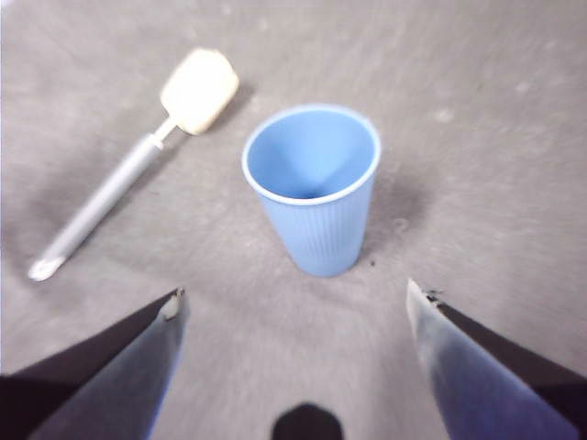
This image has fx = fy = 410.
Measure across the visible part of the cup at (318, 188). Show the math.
Actual size ≈ 7.6 cm
Endpoints: (244, 173), (369, 199)
Size in the image = √((369 − 244)² + (199 − 173)²) = 128 px
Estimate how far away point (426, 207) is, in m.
0.341
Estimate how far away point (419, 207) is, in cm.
34.2
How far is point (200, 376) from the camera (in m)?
0.282
